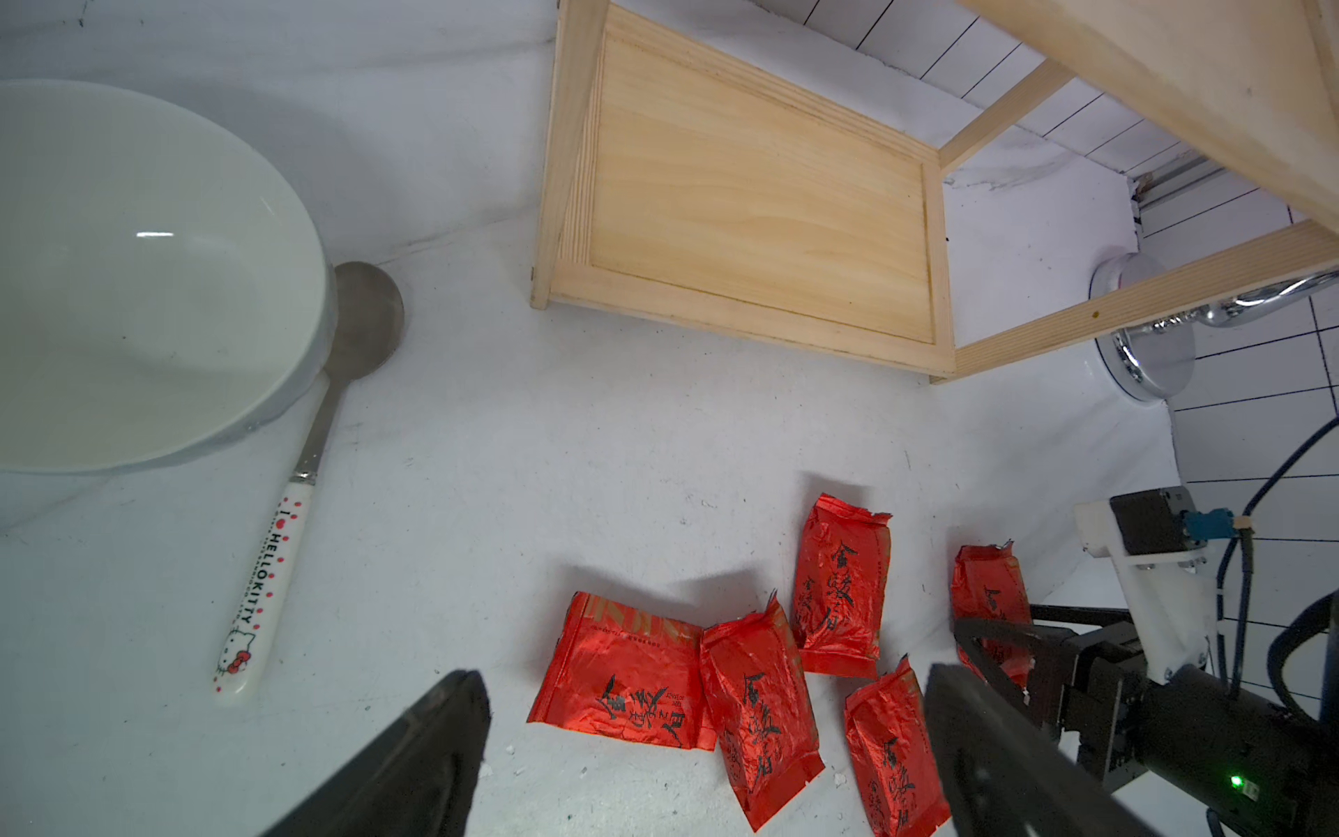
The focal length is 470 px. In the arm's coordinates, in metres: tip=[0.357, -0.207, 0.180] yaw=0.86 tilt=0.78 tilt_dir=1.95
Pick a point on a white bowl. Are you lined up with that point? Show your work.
White bowl: pixel (169, 289)
Where the gripper would land, going straight down: (557, 588)
Error right in the image ≈ -0.165 m
Error up in the image ≈ 0.121 m
Image right, in the arm's axes = (cos(yaw), sin(yaw)) = (cos(0.86), sin(0.86)) = (0.652, 0.758)
Image up, in the arm's axes = (-sin(yaw), cos(yaw)) = (-0.758, 0.652)
Move = error right × image right + error up × image up = -0.165 × (0.652, 0.758) + 0.121 × (-0.758, 0.652) = (-0.199, -0.046) m
New position = tip + move = (0.357, -0.207) + (-0.199, -0.046) = (0.158, -0.253) m
Distance to move = √((-0.199)² + (-0.046)²) = 0.204 m
Lined up (within 0.02 m)? 0.204 ≥ 0.02, so no
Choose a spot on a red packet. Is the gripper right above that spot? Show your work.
Red packet: pixel (621, 687)
Where the gripper would land, going straight down: (557, 588)
Error right in the image ≈ 0.027 m
Error up in the image ≈ -0.041 m
Image right, in the arm's axes = (cos(yaw), sin(yaw)) = (cos(0.86), sin(0.86)) = (0.652, 0.758)
Image up, in the arm's axes = (-sin(yaw), cos(yaw)) = (-0.758, 0.652)
Move = error right × image right + error up × image up = 0.027 × (0.652, 0.758) + (-0.041) × (-0.758, 0.652) = (0.049, -0.006) m
New position = tip + move = (0.357, -0.207) + (0.049, -0.006) = (0.406, -0.213) m
Distance to move = √(0.049² + (-0.006)²) = 0.049 m
Lined up (within 0.02 m)? 0.049 ≥ 0.02, so no
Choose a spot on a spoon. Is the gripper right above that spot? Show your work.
Spoon: pixel (369, 326)
Where the gripper would land, going straight down: (557, 588)
Error right in the image ≈ -0.092 m
Error up in the image ≈ 0.113 m
Image right, in the arm's axes = (cos(yaw), sin(yaw)) = (cos(0.86), sin(0.86)) = (0.652, 0.758)
Image up, in the arm's axes = (-sin(yaw), cos(yaw)) = (-0.758, 0.652)
Move = error right × image right + error up × image up = -0.092 × (0.652, 0.758) + 0.113 × (-0.758, 0.652) = (-0.146, 0.004) m
New position = tip + move = (0.357, -0.207) + (-0.146, 0.004) = (0.211, -0.203) m
Distance to move = √((-0.146)² + 0.004²) = 0.146 m
Lined up (within 0.02 m)? 0.146 ≥ 0.02, so no
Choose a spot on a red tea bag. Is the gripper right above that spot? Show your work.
Red tea bag: pixel (755, 687)
Where the gripper would land, going straight down: (557, 588)
Error right in the image ≈ 0.093 m
Error up in the image ≈ -0.045 m
Image right, in the arm's axes = (cos(yaw), sin(yaw)) = (cos(0.86), sin(0.86)) = (0.652, 0.758)
Image up, in the arm's axes = (-sin(yaw), cos(yaw)) = (-0.758, 0.652)
Move = error right × image right + error up × image up = 0.093 × (0.652, 0.758) + (-0.045) × (-0.758, 0.652) = (0.095, 0.041) m
New position = tip + move = (0.357, -0.207) + (0.095, 0.041) = (0.452, -0.166) m
Distance to move = √(0.095² + 0.041²) = 0.103 m
Lined up (within 0.02 m)? 0.103 ≥ 0.02, so no
